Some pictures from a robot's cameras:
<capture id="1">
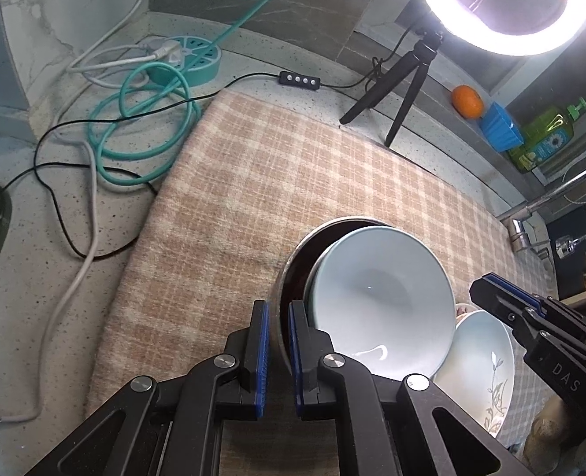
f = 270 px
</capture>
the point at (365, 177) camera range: 319 mm
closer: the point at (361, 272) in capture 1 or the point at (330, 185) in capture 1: The point at (361, 272) in capture 1
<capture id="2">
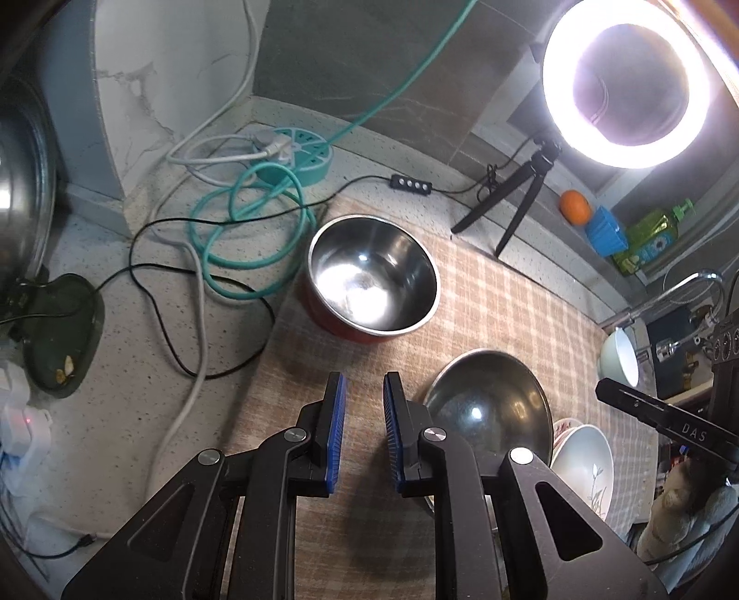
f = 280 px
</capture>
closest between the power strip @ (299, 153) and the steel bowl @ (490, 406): The steel bowl
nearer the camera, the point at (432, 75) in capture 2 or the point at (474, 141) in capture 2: The point at (432, 75) in capture 2
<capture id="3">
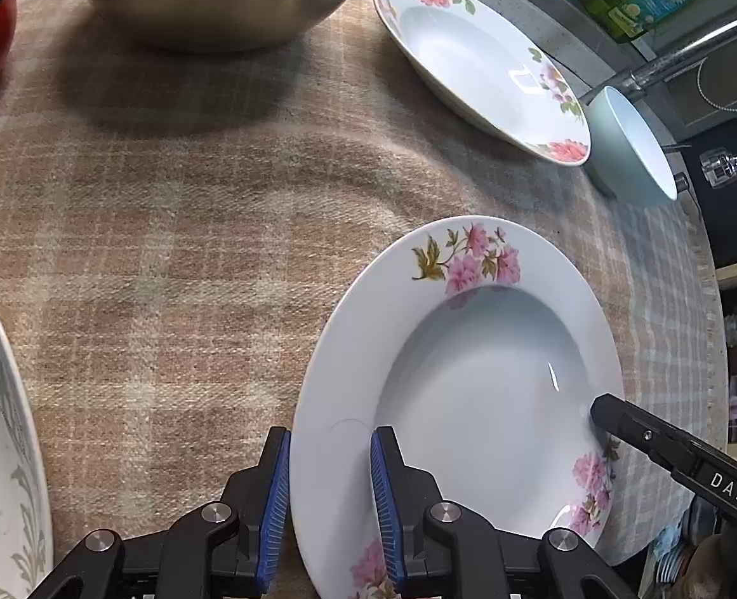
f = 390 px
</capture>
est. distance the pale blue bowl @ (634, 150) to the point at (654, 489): 301 mm
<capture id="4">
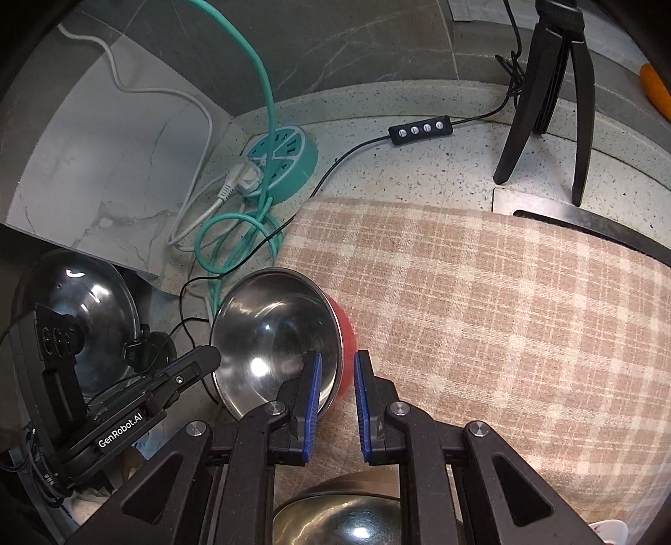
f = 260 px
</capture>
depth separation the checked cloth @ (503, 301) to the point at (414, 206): 47 mm
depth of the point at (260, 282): 177 mm
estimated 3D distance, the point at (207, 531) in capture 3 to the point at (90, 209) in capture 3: 125 mm
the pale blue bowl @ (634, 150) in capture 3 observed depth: 225 mm
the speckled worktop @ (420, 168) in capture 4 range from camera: 233 mm
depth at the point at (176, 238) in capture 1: 210 mm
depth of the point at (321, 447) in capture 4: 183 mm
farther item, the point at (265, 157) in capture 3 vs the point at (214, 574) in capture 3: The point at (265, 157) in capture 3
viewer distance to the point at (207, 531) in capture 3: 65 mm
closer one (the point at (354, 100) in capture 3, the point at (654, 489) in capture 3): The point at (354, 100) in capture 3
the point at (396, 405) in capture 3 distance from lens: 144 mm
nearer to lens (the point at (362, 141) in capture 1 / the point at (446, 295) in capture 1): The point at (446, 295) in capture 1
